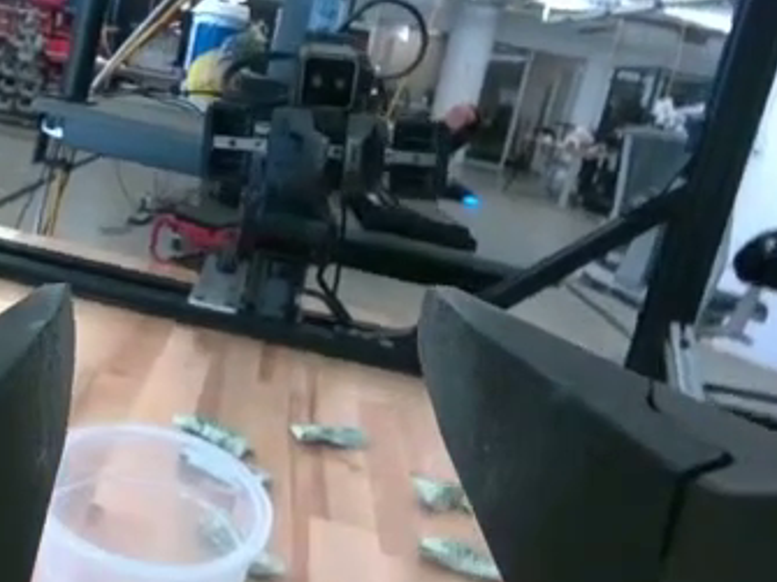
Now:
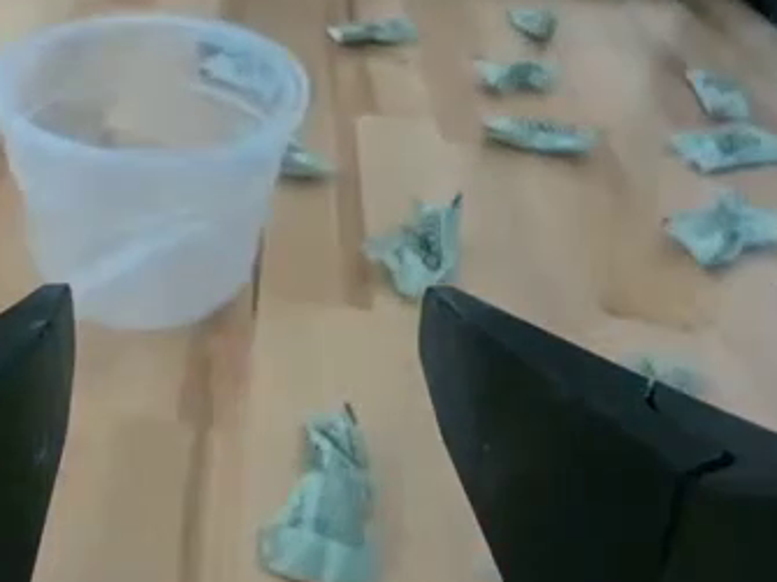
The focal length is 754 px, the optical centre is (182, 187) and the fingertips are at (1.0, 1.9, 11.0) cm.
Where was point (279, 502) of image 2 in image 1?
out of view
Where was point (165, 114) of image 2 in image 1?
[149, 504]
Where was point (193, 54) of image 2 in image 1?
[183, 460]
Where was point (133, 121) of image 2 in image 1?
[119, 505]
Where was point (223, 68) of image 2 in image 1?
[206, 476]
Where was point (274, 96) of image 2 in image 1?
[247, 522]
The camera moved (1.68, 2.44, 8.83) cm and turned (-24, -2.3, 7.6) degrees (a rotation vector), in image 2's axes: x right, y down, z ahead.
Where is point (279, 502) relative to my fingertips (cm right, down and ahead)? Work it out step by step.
In image 1: out of view, so can't triangulate
Depth by eye ≈ 21.0 cm
Right of the camera = (x - centre x) · depth / focal length = (279 - 182) · 21.0 / 754 = 2.7 cm
Down from the camera = (y - centre y) · depth / focal length = (502 - 187) · 21.0 / 754 = 8.8 cm
From the fingertips = (right, down, depth) - fingertips = (2.7, 8.8, 21.0) - (1.0, 1.9, 11.0) = (1.7, 6.9, 10.0) cm
Would the fingertips close on that exact spot? no
